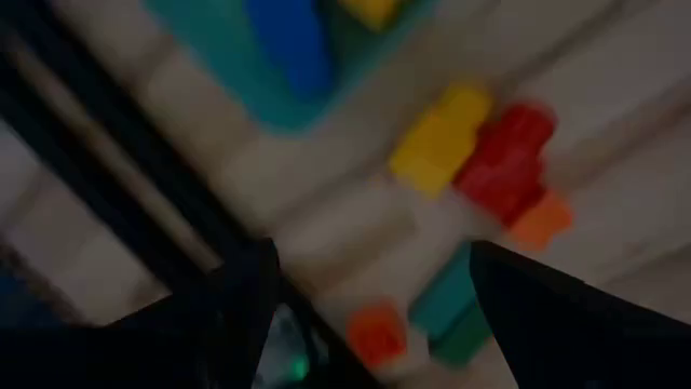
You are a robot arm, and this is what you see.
<question>Would it be wrong to say the part of the teal bin at [207, 22] is in the left half of the picture?</question>
<answer>no</answer>
<question>Pushing the teal bin at [207, 22] rightward: does that bring it nearer the image centre?</question>
<answer>yes</answer>
